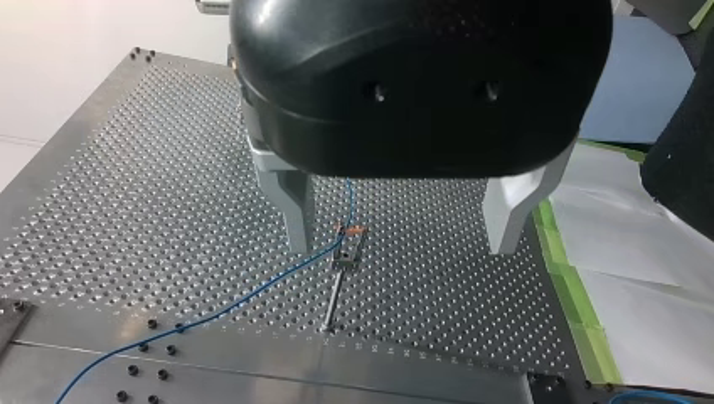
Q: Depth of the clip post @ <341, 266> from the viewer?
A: Looks like 545 mm.
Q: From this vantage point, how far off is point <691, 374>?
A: Looks like 691 mm.
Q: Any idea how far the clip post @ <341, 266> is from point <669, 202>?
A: Looks like 832 mm.
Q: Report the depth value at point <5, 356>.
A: Somewhere near 518 mm.
